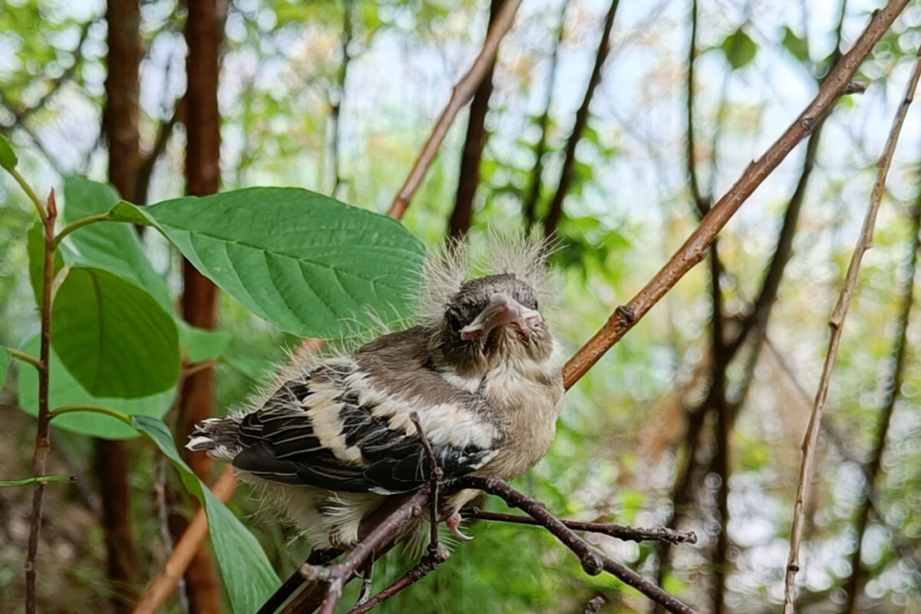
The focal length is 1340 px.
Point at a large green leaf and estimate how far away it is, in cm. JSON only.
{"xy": [292, 254], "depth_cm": 28.1}
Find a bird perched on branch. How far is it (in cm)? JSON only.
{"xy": [399, 379], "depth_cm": 28.0}
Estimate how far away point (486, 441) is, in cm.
26.5
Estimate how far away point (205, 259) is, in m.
0.275
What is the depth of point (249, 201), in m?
0.290
